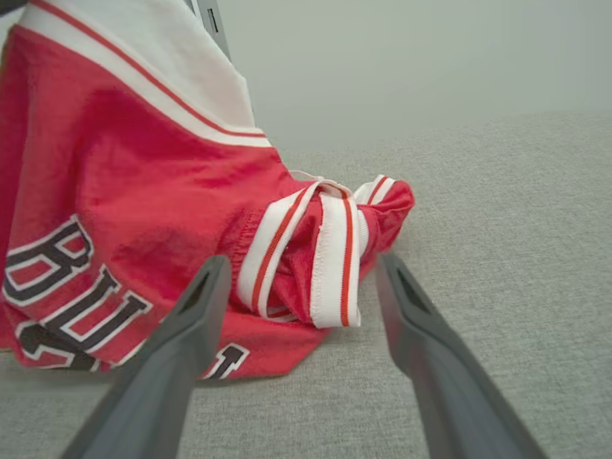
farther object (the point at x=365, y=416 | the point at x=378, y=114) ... The point at x=378, y=114.
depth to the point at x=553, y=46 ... 25.1 inches.
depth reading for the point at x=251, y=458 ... 6.1 inches.
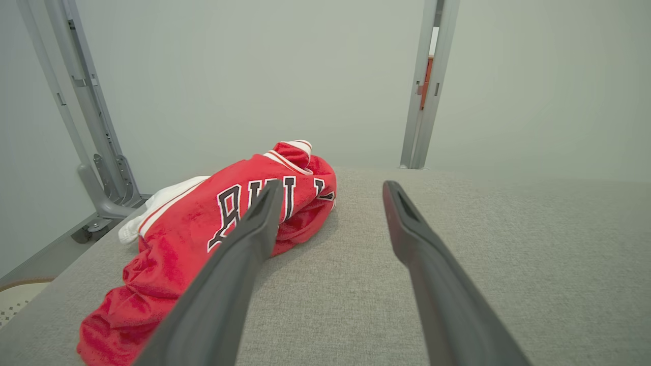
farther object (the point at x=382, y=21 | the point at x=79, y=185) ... The point at x=79, y=185.
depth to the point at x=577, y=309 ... 8.6 inches.
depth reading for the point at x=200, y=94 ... 30.2 inches.
